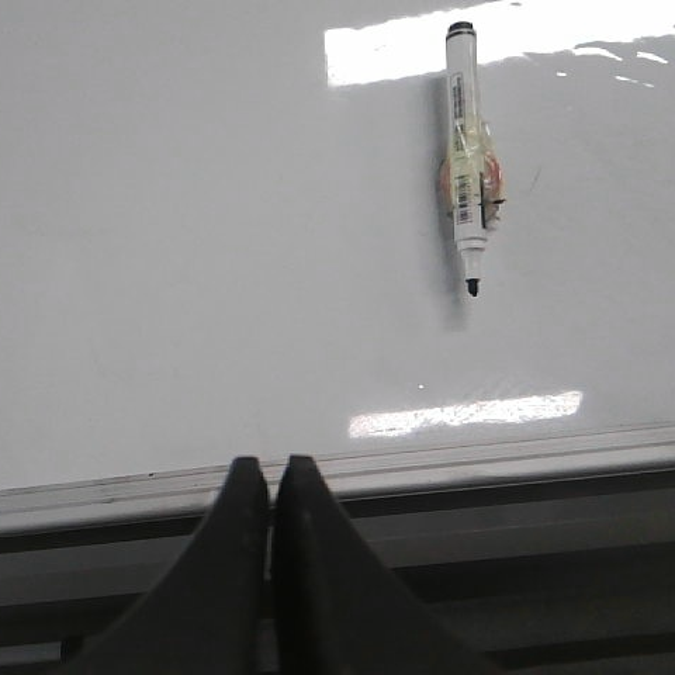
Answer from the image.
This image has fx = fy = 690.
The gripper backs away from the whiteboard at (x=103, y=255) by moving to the right.
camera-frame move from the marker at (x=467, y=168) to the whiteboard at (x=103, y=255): 17.9 centimetres left, 3.9 centimetres down and 2.5 centimetres forward
